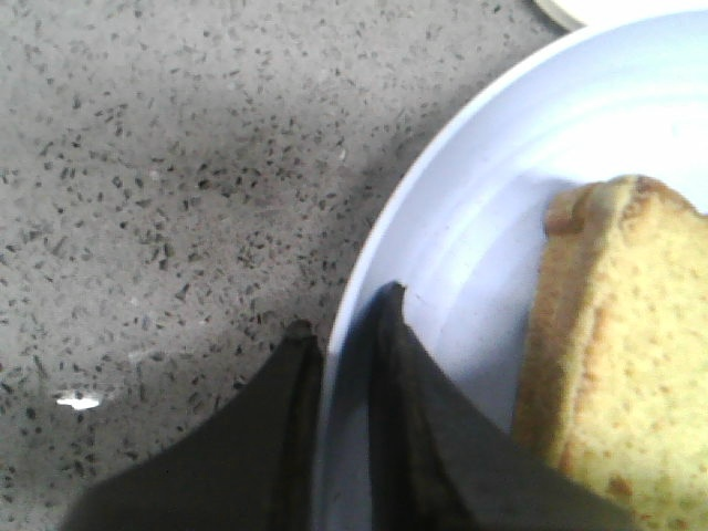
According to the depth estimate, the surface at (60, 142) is 13.1 centimeters from the camera.
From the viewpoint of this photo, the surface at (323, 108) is 14.1 centimeters away.
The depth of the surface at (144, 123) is 13.4 centimeters.
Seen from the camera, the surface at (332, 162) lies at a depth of 14.0 centimeters.
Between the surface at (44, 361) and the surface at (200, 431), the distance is 7.1 centimeters.
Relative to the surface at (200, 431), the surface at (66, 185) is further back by 5.6 centimeters.
